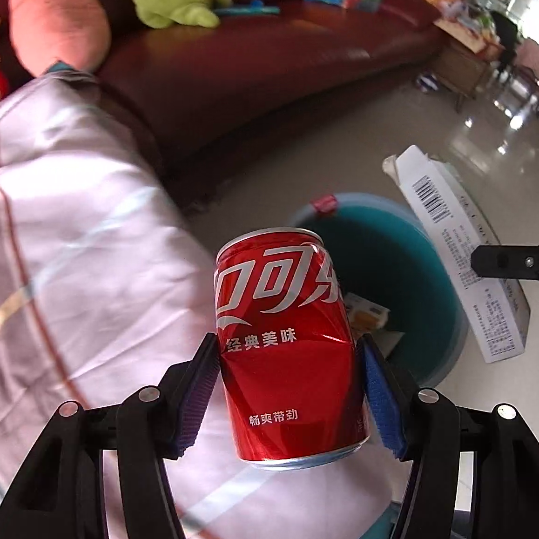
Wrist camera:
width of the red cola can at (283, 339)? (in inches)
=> about 2.1 in
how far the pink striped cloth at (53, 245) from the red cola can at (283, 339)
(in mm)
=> about 210 mm
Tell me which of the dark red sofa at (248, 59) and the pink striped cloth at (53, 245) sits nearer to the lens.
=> the pink striped cloth
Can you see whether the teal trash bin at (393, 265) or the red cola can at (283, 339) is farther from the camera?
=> the teal trash bin
